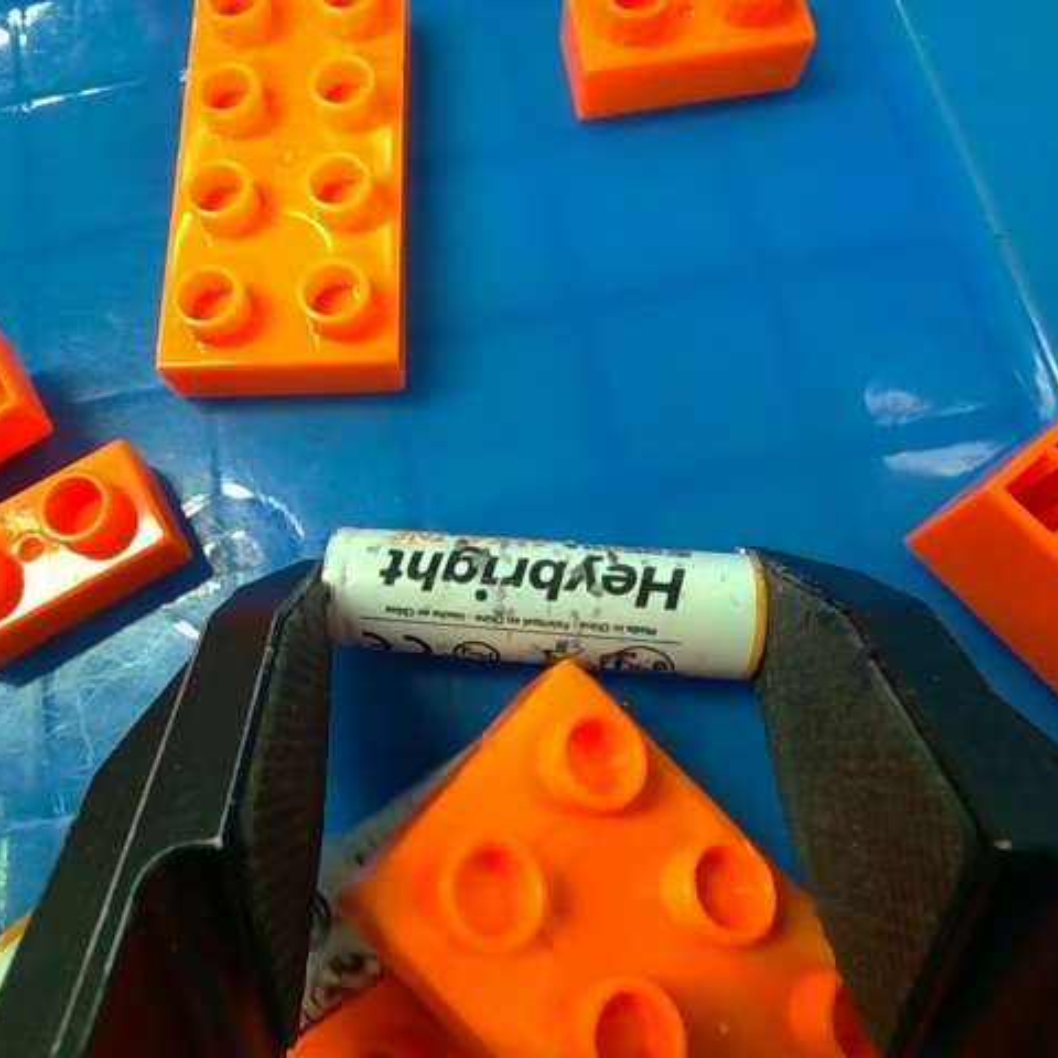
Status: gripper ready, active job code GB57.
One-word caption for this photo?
Gripping

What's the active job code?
The active job code is GB57.

What would a ruler say the battery at (543, 609) is, lengthwise? A rough figure will do. Spell it out.
Two inches.

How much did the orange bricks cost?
I can't tell from the photo what the orange bricks cost.

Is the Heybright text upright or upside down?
The Heybright text is upside down.

